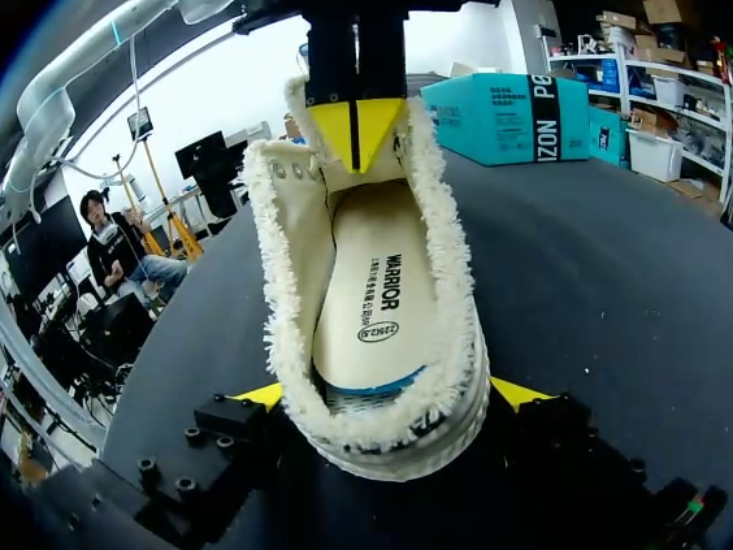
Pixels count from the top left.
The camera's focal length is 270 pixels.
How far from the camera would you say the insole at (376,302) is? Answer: The insole at (376,302) appears at a camera distance of 9.5 centimeters.
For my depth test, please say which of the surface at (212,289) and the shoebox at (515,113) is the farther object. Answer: Of the surface at (212,289) and the shoebox at (515,113), the one farther from the camera is the shoebox at (515,113).
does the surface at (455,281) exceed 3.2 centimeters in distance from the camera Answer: Yes.
